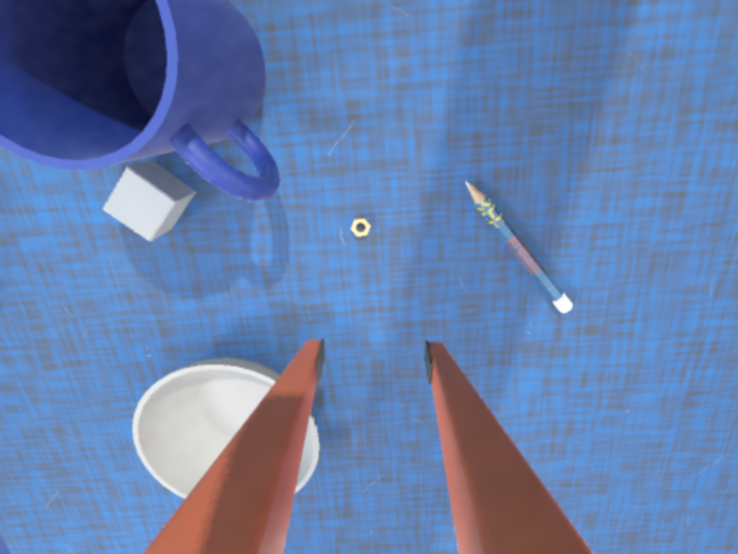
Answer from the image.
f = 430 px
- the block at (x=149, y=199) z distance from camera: 22.1 centimetres.
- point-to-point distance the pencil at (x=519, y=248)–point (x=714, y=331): 15.0 centimetres.
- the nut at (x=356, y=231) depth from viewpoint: 25.0 centimetres.
